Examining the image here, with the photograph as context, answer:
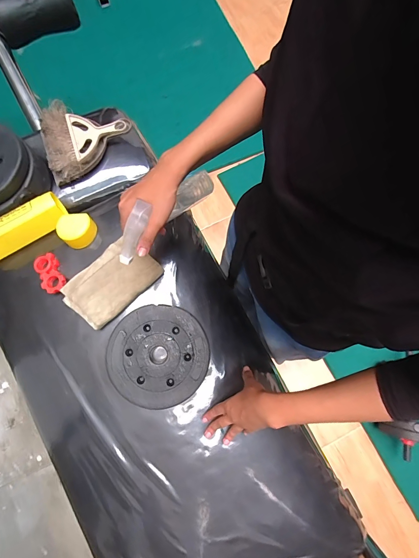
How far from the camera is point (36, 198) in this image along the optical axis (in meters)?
0.582

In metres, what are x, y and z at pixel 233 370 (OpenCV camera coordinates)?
(0.045, 0.171, 0.566)

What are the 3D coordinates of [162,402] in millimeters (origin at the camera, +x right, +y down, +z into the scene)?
(-80, 210, 517)

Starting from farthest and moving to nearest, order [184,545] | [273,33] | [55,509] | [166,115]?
[166,115], [273,33], [55,509], [184,545]

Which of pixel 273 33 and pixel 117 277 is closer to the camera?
pixel 117 277

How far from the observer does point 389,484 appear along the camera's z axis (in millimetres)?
1114

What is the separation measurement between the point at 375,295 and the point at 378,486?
126.5 cm

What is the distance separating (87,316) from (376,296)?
0.466m

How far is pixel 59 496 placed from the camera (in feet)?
3.541

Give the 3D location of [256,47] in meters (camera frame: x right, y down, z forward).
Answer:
(0.233, -1.146, 1.477)

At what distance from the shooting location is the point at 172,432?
1.779 ft

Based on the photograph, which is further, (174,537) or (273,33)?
(273,33)

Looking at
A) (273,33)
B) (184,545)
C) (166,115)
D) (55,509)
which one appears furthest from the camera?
(166,115)

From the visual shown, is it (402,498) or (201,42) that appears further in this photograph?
(201,42)

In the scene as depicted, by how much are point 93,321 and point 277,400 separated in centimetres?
33.1

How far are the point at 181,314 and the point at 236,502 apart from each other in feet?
1.114

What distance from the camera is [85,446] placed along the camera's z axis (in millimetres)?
540

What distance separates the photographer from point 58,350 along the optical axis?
0.561 metres

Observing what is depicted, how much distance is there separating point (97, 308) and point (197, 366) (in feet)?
0.680

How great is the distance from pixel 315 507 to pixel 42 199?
2.543 ft

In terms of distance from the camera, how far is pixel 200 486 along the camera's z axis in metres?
0.525

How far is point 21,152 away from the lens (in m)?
0.552

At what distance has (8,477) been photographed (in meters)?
1.031
